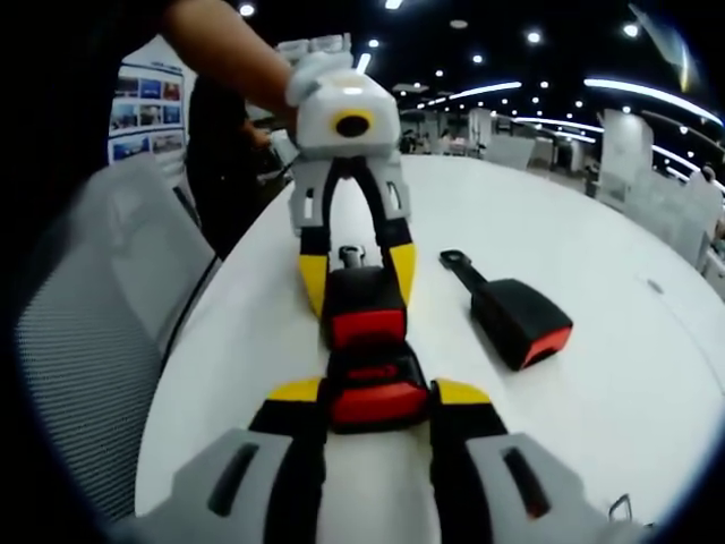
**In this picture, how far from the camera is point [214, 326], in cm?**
About 17.3 cm.

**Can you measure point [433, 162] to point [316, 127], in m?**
approx 1.086 m

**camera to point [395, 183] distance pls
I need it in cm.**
The camera is 18.5 cm from point [395, 183].

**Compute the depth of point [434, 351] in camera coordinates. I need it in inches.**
About 5.8 in from the camera.

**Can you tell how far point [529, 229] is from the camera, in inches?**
I'd say 12.8 in.

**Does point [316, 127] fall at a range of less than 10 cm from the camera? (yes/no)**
no

